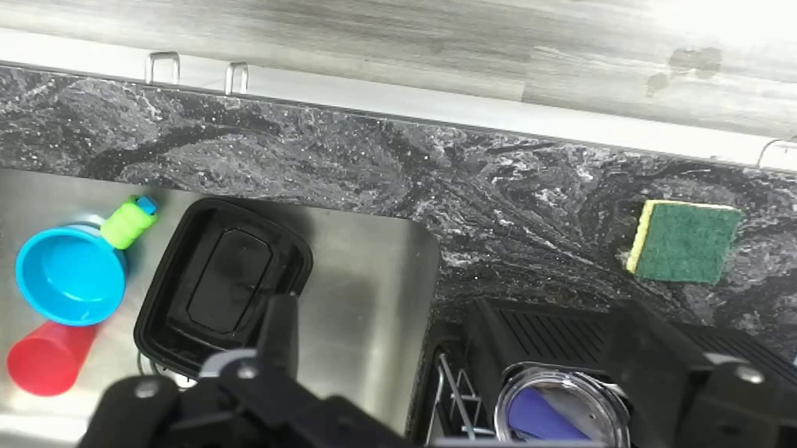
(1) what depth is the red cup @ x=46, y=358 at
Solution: About 0.632 meters
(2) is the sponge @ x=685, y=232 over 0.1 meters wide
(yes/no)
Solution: No
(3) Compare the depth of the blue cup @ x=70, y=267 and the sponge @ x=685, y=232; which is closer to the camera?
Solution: The sponge
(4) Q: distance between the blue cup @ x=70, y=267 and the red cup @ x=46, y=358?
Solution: About 0.105 meters
